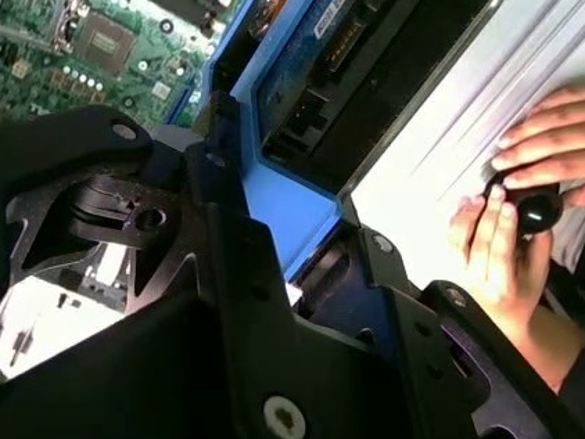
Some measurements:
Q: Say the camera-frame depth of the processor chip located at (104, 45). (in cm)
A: About 44.5 centimetres
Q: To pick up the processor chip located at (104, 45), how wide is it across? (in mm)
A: About 41 millimetres
